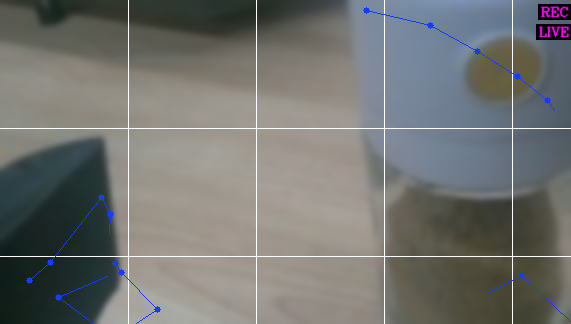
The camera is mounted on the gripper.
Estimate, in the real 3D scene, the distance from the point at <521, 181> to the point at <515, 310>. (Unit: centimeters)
Around 5.3 centimetres.
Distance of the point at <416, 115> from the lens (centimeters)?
Around 14.5 centimetres.
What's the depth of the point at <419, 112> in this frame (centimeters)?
Around 14.4 centimetres.
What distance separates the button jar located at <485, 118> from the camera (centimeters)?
Around 13.8 centimetres.
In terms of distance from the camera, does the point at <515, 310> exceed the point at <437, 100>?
Yes.
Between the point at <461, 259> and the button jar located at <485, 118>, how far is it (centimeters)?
Around 5.0 centimetres.
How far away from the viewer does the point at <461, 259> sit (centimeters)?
Around 17.3 centimetres.
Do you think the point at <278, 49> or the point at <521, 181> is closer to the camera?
The point at <521, 181>.
